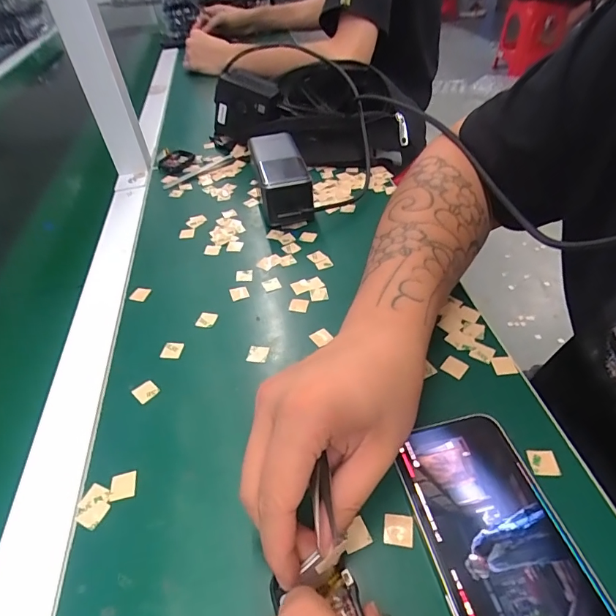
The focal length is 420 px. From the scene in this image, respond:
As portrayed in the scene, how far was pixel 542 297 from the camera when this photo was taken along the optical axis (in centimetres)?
137.3

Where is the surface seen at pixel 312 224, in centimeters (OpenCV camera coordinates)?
(0.5, -9.0, 45.6)

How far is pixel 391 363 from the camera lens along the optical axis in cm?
22.1

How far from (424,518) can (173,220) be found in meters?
0.393

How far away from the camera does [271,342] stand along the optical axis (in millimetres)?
337

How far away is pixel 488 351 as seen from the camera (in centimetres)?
31.5

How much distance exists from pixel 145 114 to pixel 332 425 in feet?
3.046

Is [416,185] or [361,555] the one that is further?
[416,185]

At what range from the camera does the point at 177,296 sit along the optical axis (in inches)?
15.14

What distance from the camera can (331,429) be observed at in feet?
0.622

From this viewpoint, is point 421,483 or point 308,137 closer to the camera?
point 421,483

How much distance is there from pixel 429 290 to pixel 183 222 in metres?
0.308

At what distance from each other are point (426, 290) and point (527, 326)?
121.1 centimetres

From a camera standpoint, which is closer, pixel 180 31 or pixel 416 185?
pixel 416 185

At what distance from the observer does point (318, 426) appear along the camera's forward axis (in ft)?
0.613

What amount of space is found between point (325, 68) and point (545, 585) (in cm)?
62.2

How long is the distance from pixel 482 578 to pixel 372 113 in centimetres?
51.9

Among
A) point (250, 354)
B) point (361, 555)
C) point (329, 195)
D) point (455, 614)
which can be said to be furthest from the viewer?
point (329, 195)

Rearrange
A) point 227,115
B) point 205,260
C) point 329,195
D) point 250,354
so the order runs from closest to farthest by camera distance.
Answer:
point 250,354 → point 205,260 → point 329,195 → point 227,115

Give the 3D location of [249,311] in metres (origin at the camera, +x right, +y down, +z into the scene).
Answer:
(-0.051, 0.003, 0.367)

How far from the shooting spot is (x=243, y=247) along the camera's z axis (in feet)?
1.430

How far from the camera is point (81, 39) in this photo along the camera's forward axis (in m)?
0.487

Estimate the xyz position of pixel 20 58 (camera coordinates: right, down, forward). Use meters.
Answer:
(-1.084, -0.943, 1.601)
